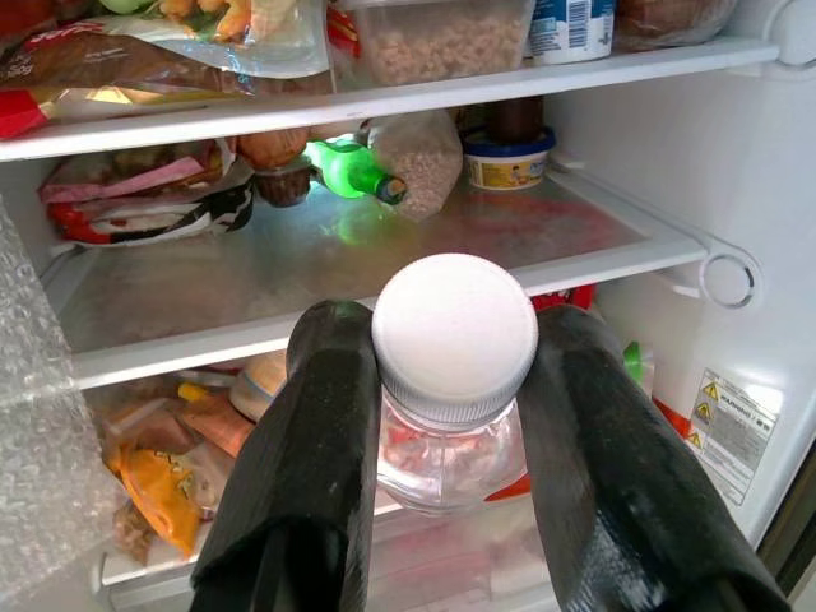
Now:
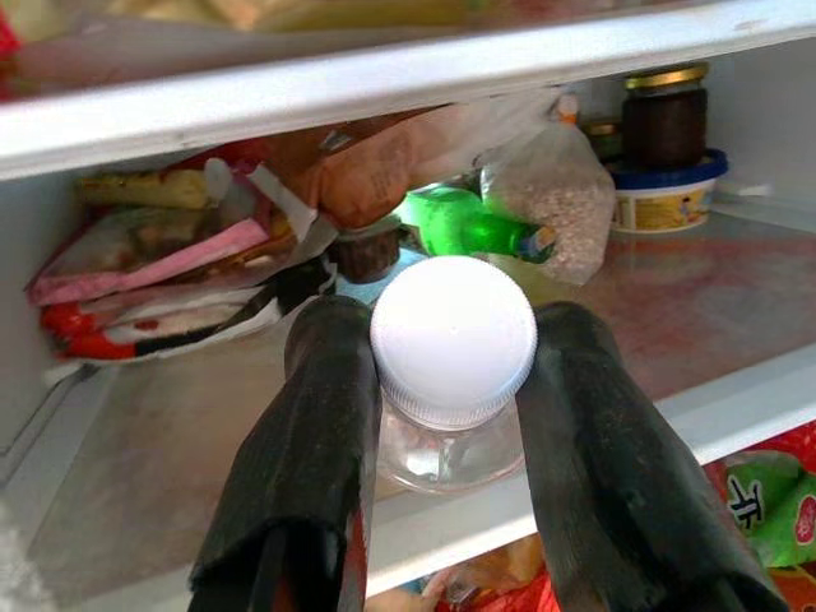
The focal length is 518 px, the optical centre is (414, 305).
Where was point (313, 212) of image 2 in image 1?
[233, 155]
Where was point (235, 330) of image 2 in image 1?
[179, 232]
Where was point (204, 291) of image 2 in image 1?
[158, 203]
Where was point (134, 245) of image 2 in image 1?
[112, 166]
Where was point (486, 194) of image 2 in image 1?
[370, 150]
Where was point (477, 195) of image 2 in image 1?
[366, 149]
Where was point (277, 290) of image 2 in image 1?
[209, 206]
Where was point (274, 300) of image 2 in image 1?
[207, 213]
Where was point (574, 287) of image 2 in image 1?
[413, 223]
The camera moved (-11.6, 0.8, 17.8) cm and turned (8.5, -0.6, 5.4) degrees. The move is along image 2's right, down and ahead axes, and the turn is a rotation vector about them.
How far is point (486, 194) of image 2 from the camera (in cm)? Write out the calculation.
In image 1: (370, 150)
Lens distortion: small
With the camera's turn undone = (370, 150) rotated by (-8.5, 0.6, -5.4) degrees = (366, 235)
Shift in x = 366 - 486 = -120 px
Pixels from centre = 366 - 414 = -48 px
Depth = (focal length · move right - pixels from centre · move ahead) / shift = (518 · (-11.6) - (-48) · 17.8) / (-120) = (-6008.8 - (-854.4)) / (-120) = -5154.4 / (-120) = 43.0 cm
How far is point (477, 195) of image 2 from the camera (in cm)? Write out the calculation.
In image 1: (366, 149)
Lens distortion: small
With the camera's turn undone = (366, 149) rotated by (-8.5, 0.6, -5.4) degrees = (362, 235)
Shift in x = 362 - 477 = -115 px
Pixels from centre = 362 - 414 = -52 px
Depth = (focal length · move right - pixels from centre · move ahead) / shift = (518 · (-11.6) - (-52) · 17.8) / (-115) = (-6008.8 - (-925.6)) / (-115) = -5083.2 / (-115) = 44.2 cm
